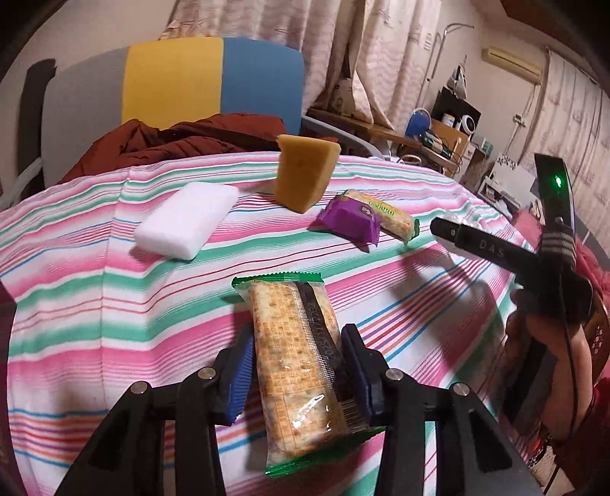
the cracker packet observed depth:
10 centimetres.
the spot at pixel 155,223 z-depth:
16 centimetres.
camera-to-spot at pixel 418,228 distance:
26 centimetres.
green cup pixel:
Can't see any green cup.
